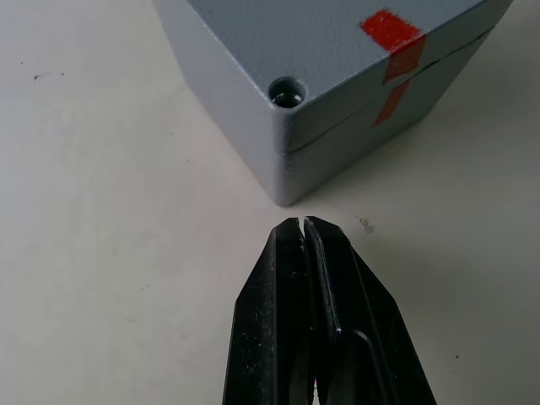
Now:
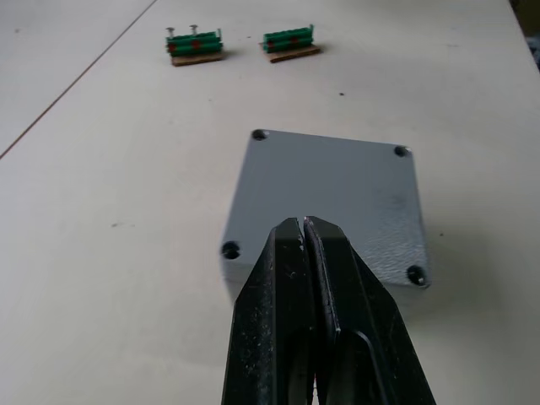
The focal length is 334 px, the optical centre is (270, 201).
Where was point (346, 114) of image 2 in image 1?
out of view
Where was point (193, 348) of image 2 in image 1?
[164, 220]
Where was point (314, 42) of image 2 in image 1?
out of view
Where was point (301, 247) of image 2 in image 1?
on the gripper
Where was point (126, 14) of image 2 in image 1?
out of view
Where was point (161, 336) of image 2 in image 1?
[119, 212]
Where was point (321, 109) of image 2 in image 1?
out of view
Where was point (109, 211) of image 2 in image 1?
[20, 68]
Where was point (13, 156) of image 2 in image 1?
out of view
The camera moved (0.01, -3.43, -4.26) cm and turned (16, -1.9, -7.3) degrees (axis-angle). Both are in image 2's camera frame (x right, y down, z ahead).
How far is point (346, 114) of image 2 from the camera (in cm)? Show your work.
In image 1: out of view, so can't triangulate
Estimated depth ≈ 25.5 cm
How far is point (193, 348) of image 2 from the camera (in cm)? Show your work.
In image 1: (164, 220)
Lens distortion: small
Corrected for the turn = (164, 220) rotated by (-16, 1.9, 7.3) degrees = (163, 303)
Shift in y = 303 - 348 = -45 px
Pixels from centre = 303 - 201 = 102 px
Depth = (focal length · move down - pixels from centre · move ahead) / shift = (334 · (-3.43) - 102 · (-4.26)) / (-45) = (-1145.62 - (-434.52)) / (-45) = -711.1 / (-45) = 15.8 cm
